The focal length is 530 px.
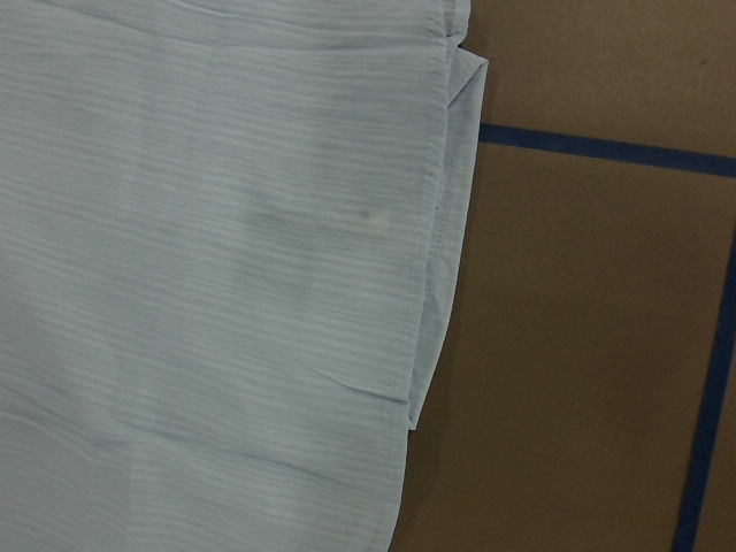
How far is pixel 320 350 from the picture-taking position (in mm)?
293

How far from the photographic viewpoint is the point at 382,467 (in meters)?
0.28

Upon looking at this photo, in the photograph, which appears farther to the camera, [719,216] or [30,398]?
[30,398]

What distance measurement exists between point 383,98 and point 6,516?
0.34 meters

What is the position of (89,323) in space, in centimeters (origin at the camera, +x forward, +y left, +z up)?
(32.0, 16.9, -3.0)

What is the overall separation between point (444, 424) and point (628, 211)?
14.6 cm

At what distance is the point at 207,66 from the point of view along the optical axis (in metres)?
0.31

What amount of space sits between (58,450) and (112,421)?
4.0cm

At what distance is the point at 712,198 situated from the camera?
0.27 meters

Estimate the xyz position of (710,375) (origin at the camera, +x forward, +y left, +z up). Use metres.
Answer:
(0.260, -0.167, -0.050)

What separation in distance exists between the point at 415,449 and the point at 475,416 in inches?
1.43

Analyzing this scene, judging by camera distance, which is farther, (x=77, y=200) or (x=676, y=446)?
(x=77, y=200)

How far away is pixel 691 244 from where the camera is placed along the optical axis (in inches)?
10.45

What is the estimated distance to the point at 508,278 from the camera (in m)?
0.28

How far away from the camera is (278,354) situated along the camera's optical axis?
29.8 centimetres

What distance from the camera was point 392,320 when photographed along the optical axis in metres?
0.28

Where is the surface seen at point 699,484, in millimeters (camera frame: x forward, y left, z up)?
(258, -161, -103)

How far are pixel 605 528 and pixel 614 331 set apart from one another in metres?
0.10

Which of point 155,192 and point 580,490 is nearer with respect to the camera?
point 580,490

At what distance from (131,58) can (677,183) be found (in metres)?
0.32

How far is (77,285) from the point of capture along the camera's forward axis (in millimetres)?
322
